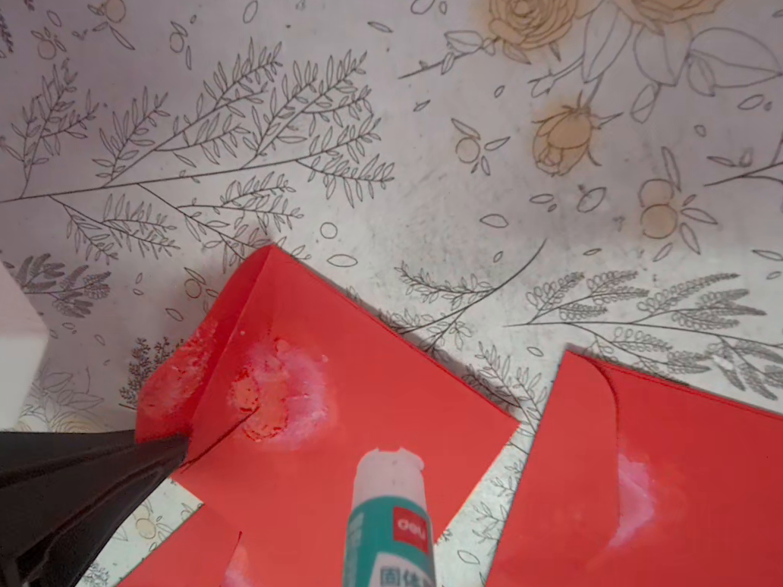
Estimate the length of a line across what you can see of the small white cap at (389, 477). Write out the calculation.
Actual size ≈ 1.3 cm
Opposite edges: (356, 476), (423, 480)
Apparent size = sqrt((423 - 356)^2 + (480 - 476)^2) = 67 px
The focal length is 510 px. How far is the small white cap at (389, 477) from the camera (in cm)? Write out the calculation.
Distance from the camera = focal length * actual size / apparent size = 510 * 1.3 / 67 = 9.9 cm
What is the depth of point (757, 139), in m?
0.149
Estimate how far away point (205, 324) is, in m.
0.200
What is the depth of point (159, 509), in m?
0.230
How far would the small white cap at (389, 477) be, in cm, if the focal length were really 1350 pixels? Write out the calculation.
Distance from the camera = focal length * actual size / apparent size = 1350 * 1.3 / 67 = 26.2 cm
